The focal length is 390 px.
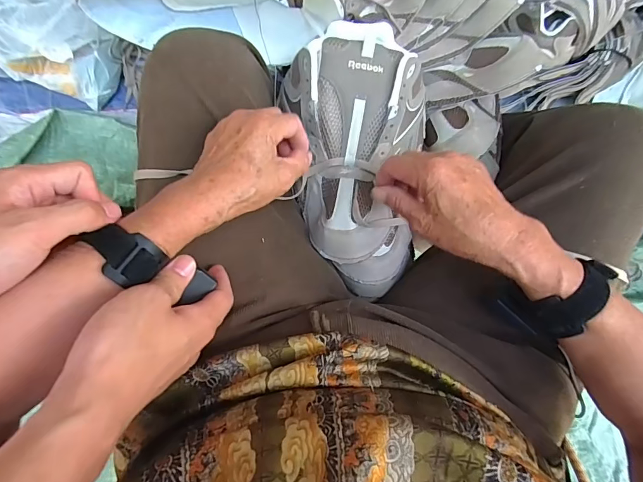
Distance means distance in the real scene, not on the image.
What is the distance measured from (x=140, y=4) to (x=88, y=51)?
0.390 metres

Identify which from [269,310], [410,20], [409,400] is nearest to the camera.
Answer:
[409,400]

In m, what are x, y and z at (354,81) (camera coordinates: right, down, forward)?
(0.032, -0.152, 0.375)

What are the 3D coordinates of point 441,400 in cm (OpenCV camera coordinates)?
(8.6, 11.4, 28.2)

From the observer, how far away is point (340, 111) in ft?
1.265

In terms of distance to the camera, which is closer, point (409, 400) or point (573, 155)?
point (409, 400)

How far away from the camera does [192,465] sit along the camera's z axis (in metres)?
0.220

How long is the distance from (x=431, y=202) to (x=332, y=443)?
0.185 metres

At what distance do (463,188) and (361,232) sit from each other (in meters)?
0.119

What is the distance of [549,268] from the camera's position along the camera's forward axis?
0.279 m

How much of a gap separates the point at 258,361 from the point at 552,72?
0.711 meters

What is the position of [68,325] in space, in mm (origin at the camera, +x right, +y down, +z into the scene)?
(-158, 53, 245)

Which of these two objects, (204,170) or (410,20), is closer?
(204,170)

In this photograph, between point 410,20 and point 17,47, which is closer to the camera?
point 410,20

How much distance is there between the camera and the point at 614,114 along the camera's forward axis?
14.78 inches

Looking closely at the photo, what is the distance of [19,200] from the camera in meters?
0.245

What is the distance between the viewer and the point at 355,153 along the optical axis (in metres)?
0.394

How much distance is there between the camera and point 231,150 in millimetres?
301

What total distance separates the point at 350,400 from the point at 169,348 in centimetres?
12.3

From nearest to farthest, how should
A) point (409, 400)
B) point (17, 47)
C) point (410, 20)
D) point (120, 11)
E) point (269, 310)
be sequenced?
point (409, 400) < point (269, 310) < point (120, 11) < point (410, 20) < point (17, 47)

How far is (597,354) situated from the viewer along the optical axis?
11.18 inches

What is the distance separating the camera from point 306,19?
0.513 meters

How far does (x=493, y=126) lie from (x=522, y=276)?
0.225m
